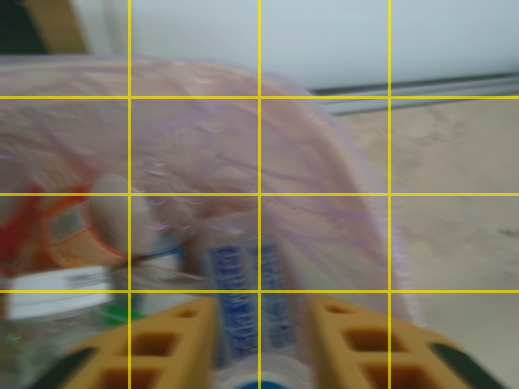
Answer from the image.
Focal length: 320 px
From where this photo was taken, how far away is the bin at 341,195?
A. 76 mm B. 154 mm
B
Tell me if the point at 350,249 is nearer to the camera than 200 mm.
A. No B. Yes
B
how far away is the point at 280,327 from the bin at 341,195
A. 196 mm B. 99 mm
B
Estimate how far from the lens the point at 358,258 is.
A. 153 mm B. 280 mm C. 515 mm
A
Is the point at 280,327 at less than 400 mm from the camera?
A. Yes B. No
A
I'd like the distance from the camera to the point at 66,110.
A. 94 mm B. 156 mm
B
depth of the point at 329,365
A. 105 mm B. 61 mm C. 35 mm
B
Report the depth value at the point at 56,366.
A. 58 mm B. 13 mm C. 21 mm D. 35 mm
A
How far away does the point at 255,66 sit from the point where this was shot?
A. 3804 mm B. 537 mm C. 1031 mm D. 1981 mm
B
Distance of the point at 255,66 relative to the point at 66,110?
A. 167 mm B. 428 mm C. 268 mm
B
